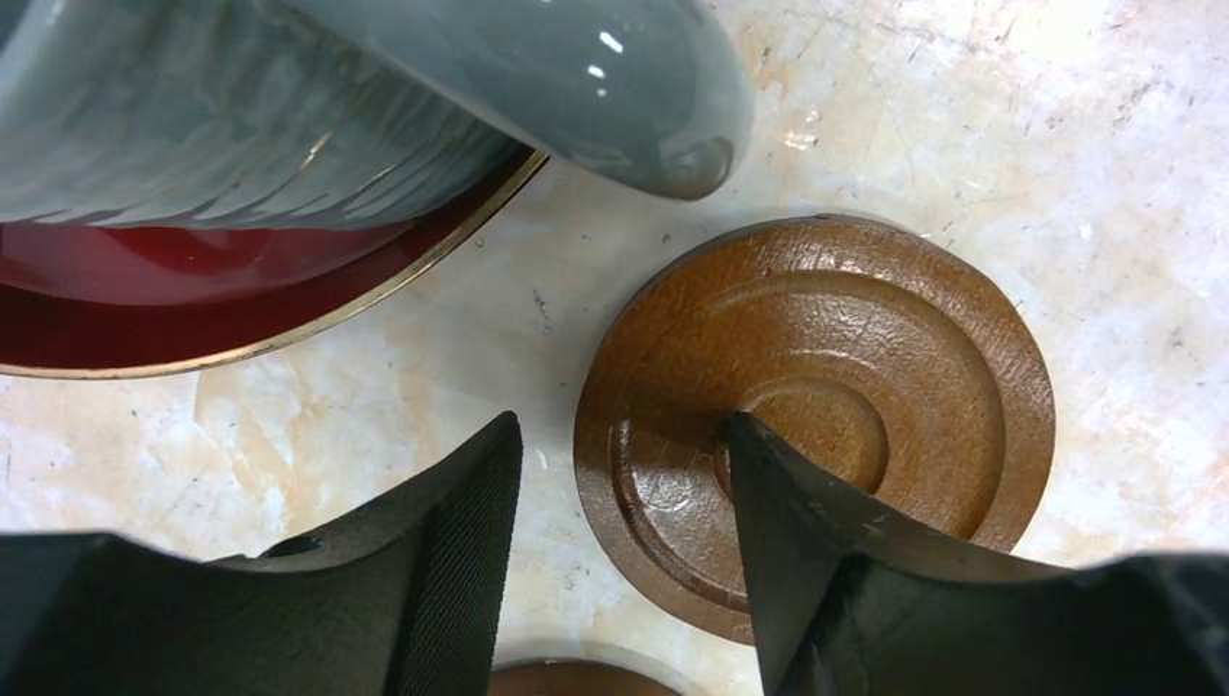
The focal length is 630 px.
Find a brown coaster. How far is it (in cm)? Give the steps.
Pixel: (821, 325)
Edge pixels: (580, 495), (1029, 334)
Size in pixels = √((1029 − 580)² + (495 − 334)²) = 477 px
Actual size ≈ 10.8 cm
Depth = focal length × actual size / size in pixels = 630 × 10.8 / 477 = 14.3 cm
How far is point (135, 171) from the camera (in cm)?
6.3
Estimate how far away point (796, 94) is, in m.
0.131
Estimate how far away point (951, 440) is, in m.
0.144
